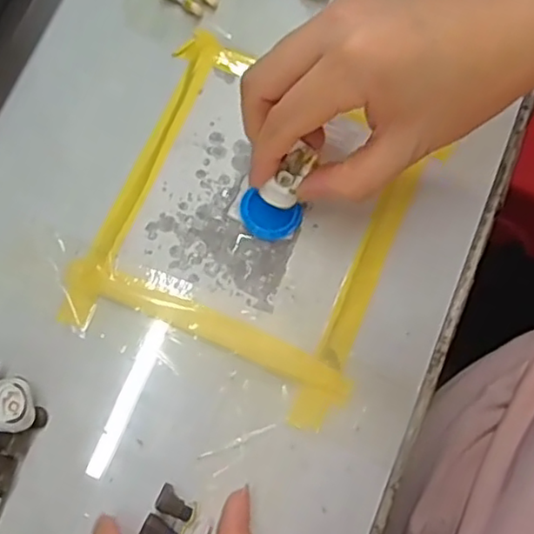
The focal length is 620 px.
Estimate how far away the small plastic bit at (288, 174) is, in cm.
28.5
